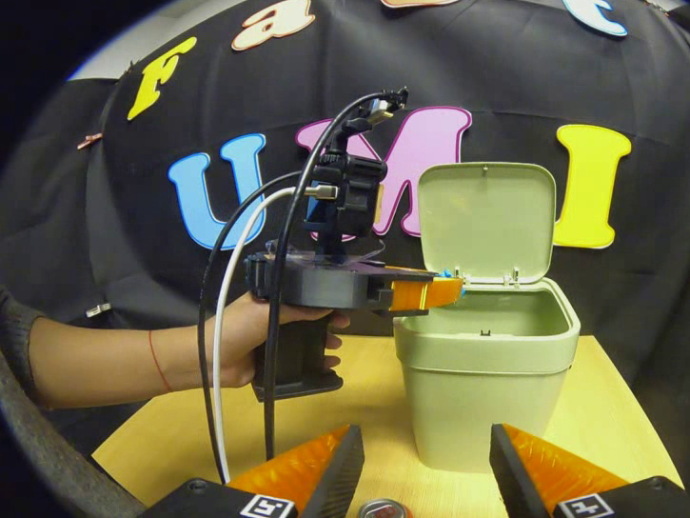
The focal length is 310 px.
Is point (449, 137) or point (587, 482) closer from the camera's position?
point (587, 482)

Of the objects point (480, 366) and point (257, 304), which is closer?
point (257, 304)

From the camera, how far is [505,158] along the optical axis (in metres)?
0.485

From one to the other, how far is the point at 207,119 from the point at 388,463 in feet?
2.899

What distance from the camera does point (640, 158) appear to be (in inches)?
14.30

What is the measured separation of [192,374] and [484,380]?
26.8 cm

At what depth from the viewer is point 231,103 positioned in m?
0.614

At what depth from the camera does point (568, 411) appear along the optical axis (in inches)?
14.21

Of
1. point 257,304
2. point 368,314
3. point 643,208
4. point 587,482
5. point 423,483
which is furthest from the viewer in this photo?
point 368,314

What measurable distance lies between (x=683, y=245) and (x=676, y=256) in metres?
0.040

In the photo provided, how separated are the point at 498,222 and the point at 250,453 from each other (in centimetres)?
60.3

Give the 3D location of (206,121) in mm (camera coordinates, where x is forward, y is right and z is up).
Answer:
(615, -365, 384)

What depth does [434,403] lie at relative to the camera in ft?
0.976

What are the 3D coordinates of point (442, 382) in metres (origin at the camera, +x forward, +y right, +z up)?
(0.283, 0.097, -0.146)

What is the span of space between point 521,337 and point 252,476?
0.818ft

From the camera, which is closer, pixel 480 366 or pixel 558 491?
pixel 558 491

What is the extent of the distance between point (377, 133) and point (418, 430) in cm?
57.6

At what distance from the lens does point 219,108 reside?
61.2cm

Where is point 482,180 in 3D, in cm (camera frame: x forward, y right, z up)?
(36.9, 17.5, 12.6)

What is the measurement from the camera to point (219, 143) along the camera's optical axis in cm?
64.3

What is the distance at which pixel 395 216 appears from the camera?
601 millimetres

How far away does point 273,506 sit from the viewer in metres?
0.061

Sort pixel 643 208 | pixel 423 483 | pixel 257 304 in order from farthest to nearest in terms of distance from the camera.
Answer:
pixel 643 208 → pixel 423 483 → pixel 257 304
